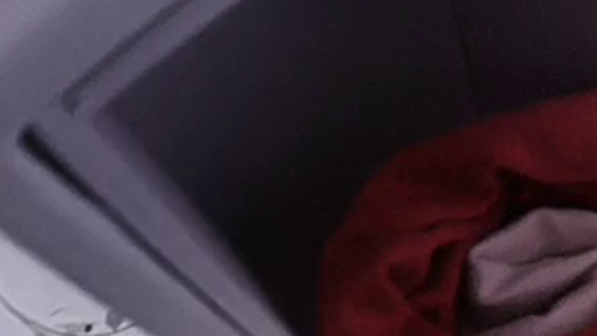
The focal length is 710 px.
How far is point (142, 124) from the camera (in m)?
0.10
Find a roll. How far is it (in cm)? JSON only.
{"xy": [560, 320], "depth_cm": 8.0}
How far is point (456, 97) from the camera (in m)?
0.14
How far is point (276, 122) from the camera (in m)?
0.11
